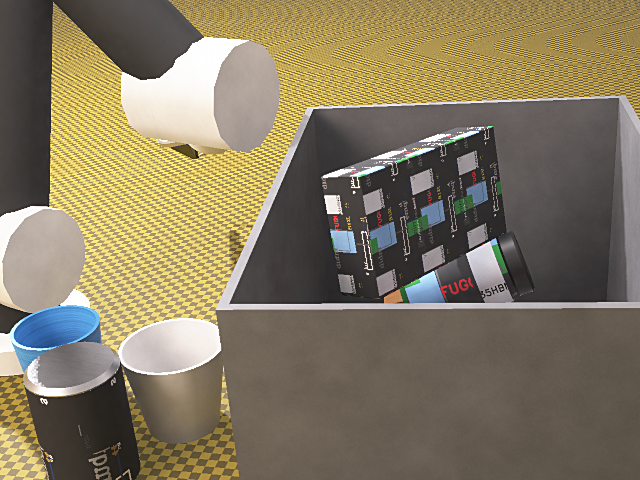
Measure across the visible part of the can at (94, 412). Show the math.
Real size ≈ 7.2 cm
Edges: (34, 424), (129, 406)
Size in the image = √((129 − 34)² + (424 − 406)²) = 97 px
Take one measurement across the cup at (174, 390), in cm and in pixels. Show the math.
Real size ≈ 11.0 cm
Edges: (165, 320), (182, 442)
Size in the image = √((182 − 165)² + (442 − 320)²) = 123 px
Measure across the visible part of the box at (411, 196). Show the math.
Real size ≈ 9.6 cm
Edges: (395, 150), (437, 267)
Size in the image = √((437 − 395)² + (267 − 150)²) = 124 px
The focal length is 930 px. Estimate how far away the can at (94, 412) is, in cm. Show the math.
Depth = focal length × real size / size in the image = 930 × 7.2 / 97 = 69.0 cm
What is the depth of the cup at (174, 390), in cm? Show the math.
Depth = focal length × real size / size in the image = 930 × 11.0 / 123 = 83.2 cm
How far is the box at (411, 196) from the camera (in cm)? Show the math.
Depth = focal length × real size / size in the image = 930 × 9.6 / 124 = 72.0 cm
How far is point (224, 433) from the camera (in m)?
0.81
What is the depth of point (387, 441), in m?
0.58
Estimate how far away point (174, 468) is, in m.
0.77
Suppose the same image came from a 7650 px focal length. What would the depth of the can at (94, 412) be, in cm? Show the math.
Depth = focal length × real size / size in the image = 7650 × 7.2 / 97 = 567.8 cm
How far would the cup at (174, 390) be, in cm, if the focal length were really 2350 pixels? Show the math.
Depth = focal length × real size / size in the image = 2350 × 11.0 / 123 = 210.2 cm
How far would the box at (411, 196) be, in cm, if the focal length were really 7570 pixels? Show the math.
Depth = focal length × real size / size in the image = 7570 × 9.6 / 124 = 586.1 cm
